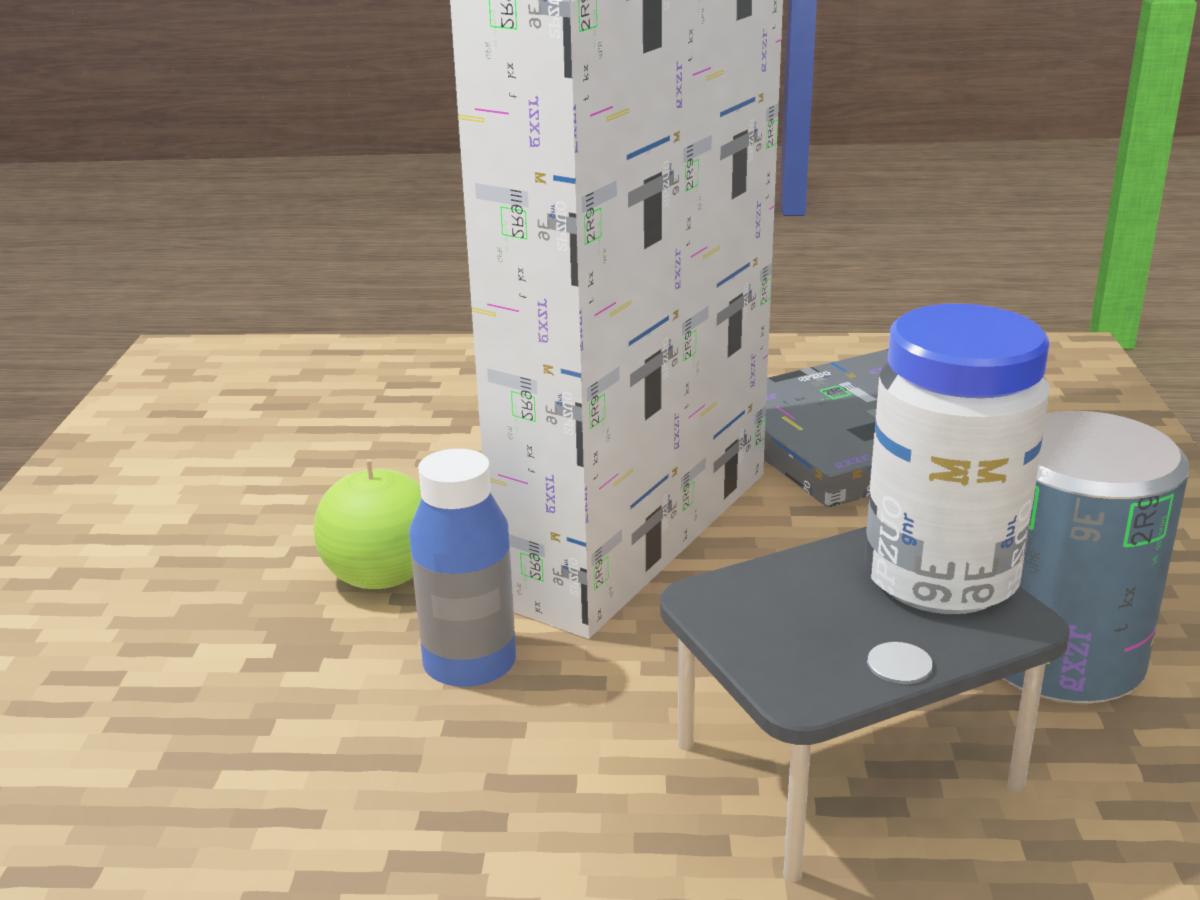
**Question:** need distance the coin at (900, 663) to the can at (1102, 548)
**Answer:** Straight line: 11.8 centimetres.

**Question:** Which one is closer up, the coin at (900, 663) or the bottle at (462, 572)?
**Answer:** Closer: the coin

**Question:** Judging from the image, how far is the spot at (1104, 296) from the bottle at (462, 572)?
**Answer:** About 209.7 centimetres, straight-line.

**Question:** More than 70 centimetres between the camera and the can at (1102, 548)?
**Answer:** no

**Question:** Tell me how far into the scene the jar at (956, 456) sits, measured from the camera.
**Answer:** About 47.0 centimetres.

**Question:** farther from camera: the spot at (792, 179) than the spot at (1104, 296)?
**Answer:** yes

